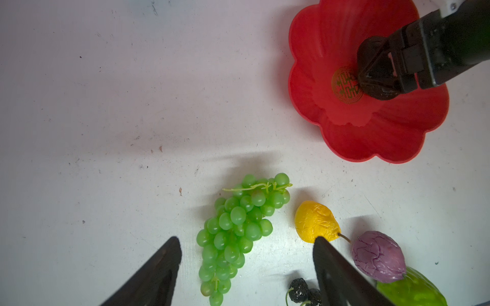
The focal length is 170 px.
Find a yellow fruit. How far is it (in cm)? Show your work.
Location: (315, 222)
Edges: (295, 223), (335, 219)
Apparent size = sqrt((335 - 295)**2 + (223 - 219)**2) = 40 px
Real size ~ 5.0 cm
Depth = focal length * real size / apparent size = 170 * 5.0 / 40 = 21.2 cm
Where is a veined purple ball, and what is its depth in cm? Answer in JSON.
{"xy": [376, 253], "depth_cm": 22.9}
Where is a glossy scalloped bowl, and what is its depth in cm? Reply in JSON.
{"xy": [368, 128], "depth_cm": 28.4}
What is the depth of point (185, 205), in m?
0.246
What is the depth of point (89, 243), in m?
0.228
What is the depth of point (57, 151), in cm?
23.1
